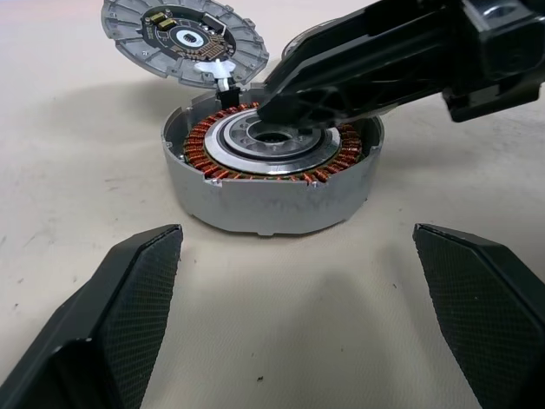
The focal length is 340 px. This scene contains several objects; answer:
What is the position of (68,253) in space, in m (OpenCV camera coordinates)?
(-0.074, 0.018, 0.123)

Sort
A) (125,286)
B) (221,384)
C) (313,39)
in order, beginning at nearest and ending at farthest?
(125,286) < (221,384) < (313,39)

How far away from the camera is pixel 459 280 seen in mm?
81

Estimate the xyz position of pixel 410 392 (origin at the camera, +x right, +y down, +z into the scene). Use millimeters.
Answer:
(35, 48, 87)

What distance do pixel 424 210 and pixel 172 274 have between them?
0.10 meters

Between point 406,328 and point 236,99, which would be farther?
point 236,99

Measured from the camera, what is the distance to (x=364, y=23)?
0.399ft

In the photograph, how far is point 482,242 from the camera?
79mm

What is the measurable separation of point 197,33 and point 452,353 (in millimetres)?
194

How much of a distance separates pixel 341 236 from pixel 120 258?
0.08 meters

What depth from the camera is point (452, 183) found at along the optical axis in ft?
0.50

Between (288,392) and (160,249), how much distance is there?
49 mm

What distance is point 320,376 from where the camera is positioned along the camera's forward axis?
0.09 metres

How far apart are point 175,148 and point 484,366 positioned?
12.1 centimetres

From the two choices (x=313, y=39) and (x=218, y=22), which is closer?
(x=313, y=39)

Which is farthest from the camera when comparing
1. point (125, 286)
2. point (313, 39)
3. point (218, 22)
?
point (218, 22)

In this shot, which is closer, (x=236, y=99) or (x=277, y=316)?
(x=277, y=316)

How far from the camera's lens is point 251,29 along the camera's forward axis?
0.21 metres

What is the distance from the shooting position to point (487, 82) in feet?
0.33

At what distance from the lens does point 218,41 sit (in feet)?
0.65

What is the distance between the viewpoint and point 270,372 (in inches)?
3.61

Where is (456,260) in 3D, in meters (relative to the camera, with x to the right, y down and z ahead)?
(0.044, 0.013, 0.082)
